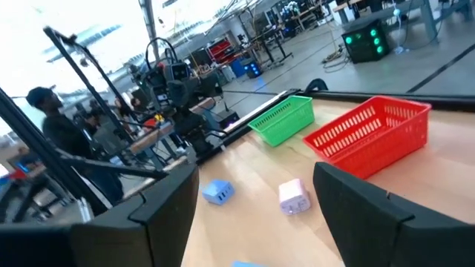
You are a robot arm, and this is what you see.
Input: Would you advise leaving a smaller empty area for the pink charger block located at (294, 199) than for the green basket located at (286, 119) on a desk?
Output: yes
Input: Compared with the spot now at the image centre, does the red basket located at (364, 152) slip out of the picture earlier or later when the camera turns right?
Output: later
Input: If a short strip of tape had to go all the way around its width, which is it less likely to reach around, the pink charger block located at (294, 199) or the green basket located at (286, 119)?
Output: the green basket
